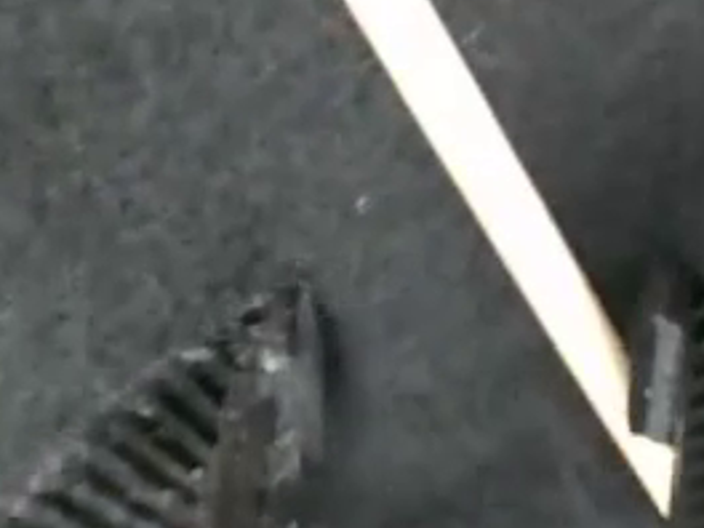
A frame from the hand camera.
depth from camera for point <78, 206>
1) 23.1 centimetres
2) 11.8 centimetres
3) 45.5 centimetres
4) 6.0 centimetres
2)
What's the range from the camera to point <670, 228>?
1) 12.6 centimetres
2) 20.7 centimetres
1)
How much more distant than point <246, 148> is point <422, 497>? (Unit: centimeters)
2.1 centimetres
